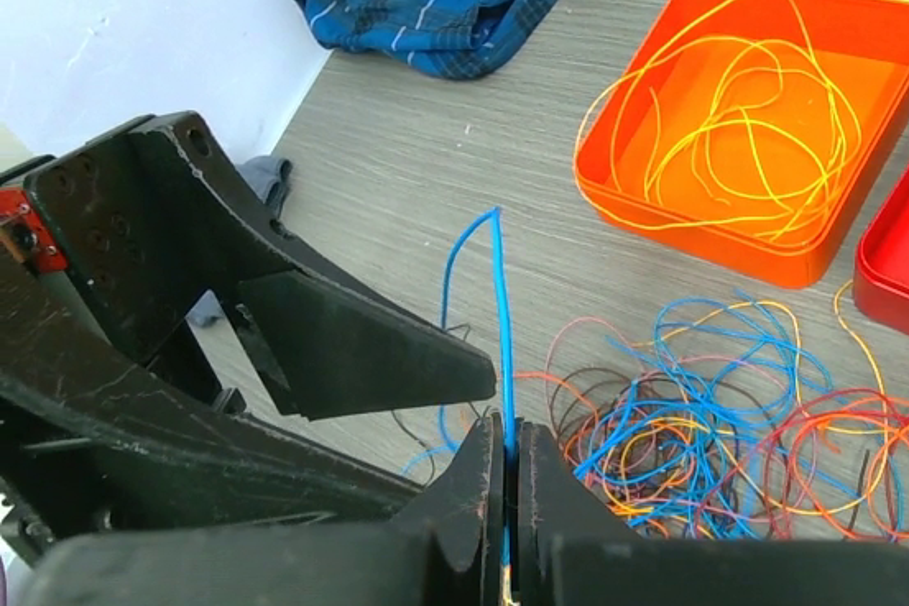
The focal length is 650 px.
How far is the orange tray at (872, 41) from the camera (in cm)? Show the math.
Actual span: about 19.2 cm
Opposite edges: (642, 48), (876, 175)
Span in the image = sqrt((876 - 642)^2 + (175 - 48)^2) = 266 px
Distance = focal length * actual span / span in the image = 650 * 19.2 / 266 = 46.9 cm
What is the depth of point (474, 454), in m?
0.118
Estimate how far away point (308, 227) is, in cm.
64.7
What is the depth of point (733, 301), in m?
0.445
